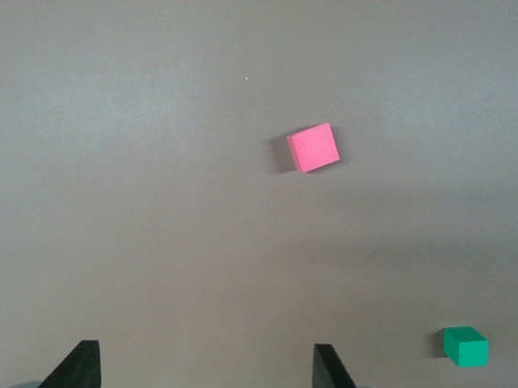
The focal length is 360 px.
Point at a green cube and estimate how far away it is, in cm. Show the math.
Location: (466, 347)
Edge pixels: (465, 326), (465, 367)
Span in pixels = 367 - 326 = 41 px
Real span ~ 7.1 cm
Distance = focal length * real span / span in pixels = 360 * 7.1 / 41 = 62.3 cm
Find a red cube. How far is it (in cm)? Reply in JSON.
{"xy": [314, 146], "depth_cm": 54.9}
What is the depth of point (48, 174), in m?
0.63
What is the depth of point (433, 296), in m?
0.66
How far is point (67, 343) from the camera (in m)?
0.71
